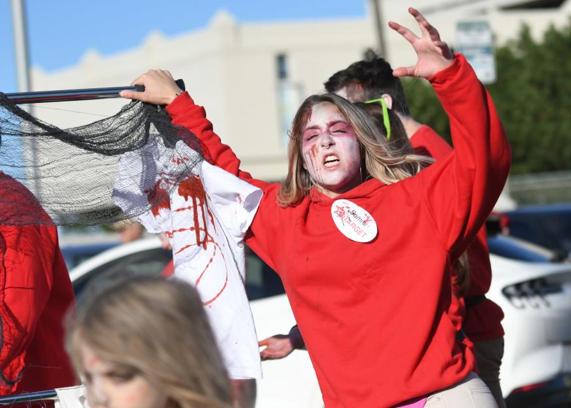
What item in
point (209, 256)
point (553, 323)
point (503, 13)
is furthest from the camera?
point (503, 13)

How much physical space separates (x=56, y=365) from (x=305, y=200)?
1125mm

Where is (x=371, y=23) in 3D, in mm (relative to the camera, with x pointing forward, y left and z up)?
(45267, -4426, 9296)

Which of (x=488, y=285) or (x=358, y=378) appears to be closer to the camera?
(x=358, y=378)

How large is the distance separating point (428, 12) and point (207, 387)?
176ft

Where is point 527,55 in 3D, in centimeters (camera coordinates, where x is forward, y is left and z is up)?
(3561, -977, 602)

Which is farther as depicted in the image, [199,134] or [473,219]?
[199,134]

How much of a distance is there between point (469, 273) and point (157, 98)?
1.37 m

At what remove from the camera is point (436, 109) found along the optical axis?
1329 inches

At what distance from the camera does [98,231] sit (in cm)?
360

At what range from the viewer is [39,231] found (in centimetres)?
321

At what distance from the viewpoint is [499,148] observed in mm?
2696

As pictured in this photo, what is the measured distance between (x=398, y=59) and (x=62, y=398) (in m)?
41.9

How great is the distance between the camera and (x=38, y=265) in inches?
123

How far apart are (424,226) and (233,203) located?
0.82 m

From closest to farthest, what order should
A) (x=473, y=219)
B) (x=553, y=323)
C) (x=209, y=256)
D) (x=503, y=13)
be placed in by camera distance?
(x=473, y=219)
(x=209, y=256)
(x=553, y=323)
(x=503, y=13)

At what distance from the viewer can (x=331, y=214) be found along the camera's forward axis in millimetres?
2965

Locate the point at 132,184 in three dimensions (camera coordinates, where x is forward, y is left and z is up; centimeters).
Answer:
(331, 57, 7)

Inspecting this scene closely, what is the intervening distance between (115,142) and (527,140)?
1340 inches

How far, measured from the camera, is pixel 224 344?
10.6 ft

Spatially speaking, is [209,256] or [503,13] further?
[503,13]

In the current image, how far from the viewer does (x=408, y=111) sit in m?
3.91

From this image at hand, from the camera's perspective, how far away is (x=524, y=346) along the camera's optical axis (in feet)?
17.8
